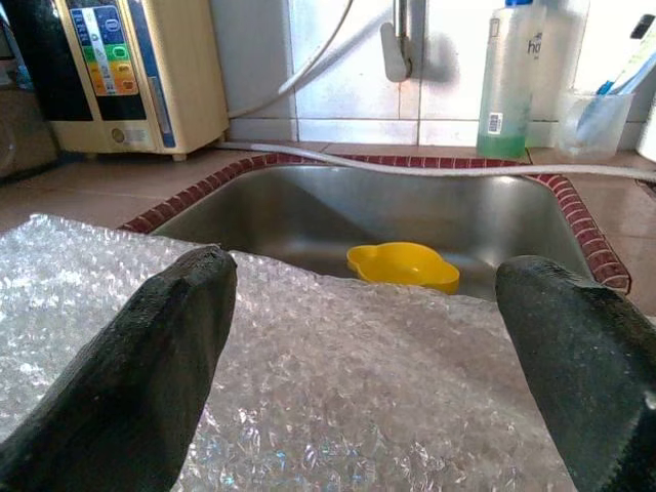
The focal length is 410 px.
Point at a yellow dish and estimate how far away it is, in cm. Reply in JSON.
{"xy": [402, 265], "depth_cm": 54.3}
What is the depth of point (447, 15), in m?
0.536
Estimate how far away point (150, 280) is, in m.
0.077
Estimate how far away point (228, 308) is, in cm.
9.7
